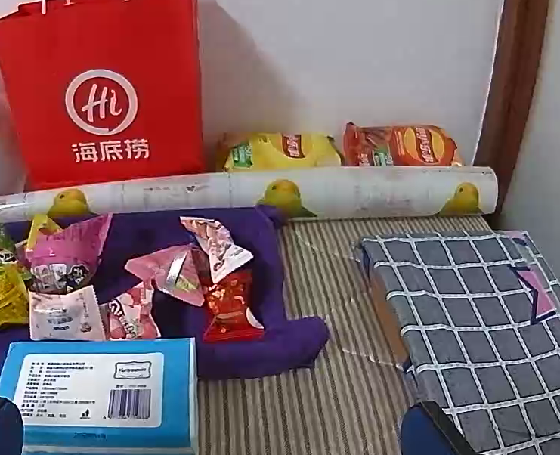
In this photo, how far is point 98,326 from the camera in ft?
1.319

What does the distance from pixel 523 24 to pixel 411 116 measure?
243 millimetres

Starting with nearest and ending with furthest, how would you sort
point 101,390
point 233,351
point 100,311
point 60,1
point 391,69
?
1. point 101,390
2. point 233,351
3. point 100,311
4. point 60,1
5. point 391,69

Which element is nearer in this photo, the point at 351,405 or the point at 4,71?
the point at 351,405

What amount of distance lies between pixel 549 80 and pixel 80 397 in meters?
0.716

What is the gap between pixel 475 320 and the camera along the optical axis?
427mm

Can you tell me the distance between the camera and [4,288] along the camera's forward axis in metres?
0.381

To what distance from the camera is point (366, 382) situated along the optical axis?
39.8 cm

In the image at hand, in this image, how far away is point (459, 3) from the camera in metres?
0.607

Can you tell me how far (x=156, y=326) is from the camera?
0.387 metres

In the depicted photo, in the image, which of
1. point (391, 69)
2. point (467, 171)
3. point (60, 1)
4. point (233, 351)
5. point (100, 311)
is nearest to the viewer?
point (233, 351)

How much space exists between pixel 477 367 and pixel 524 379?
0.182 feet

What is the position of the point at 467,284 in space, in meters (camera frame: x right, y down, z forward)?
(0.201, 0.056, 0.465)

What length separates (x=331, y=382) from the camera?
0.397 m

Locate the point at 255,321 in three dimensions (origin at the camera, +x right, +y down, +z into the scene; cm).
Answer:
(-2.1, 8.6, 41.9)

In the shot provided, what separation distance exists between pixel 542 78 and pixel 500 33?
9.6cm

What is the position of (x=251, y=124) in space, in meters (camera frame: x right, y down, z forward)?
(-0.040, -0.152, 0.675)

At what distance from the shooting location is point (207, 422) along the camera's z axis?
35.4 centimetres

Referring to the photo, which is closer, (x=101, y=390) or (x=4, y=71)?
(x=101, y=390)

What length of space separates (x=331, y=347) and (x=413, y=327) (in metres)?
0.081

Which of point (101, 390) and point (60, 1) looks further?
point (60, 1)

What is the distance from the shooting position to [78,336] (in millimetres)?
396

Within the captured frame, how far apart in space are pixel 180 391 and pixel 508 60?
65.7 centimetres
